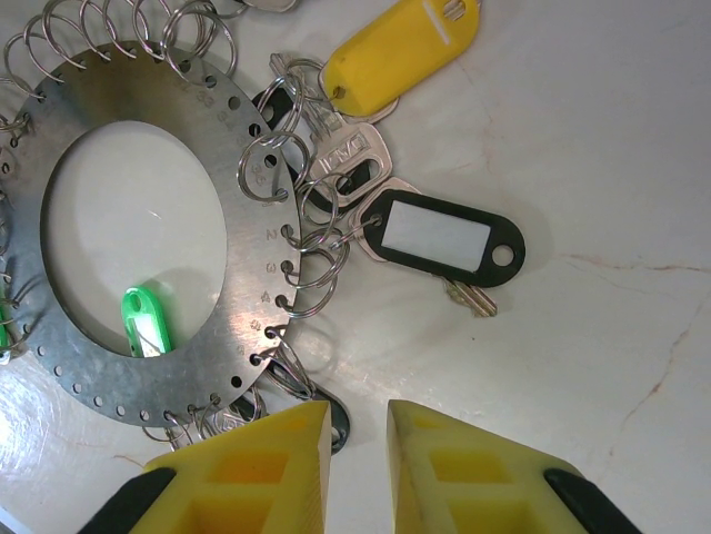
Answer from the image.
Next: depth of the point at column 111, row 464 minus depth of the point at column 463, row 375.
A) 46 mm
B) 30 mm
A)
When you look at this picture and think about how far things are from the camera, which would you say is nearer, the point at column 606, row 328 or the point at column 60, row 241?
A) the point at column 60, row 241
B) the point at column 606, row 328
B)
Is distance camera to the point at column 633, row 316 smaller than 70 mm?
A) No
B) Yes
A)
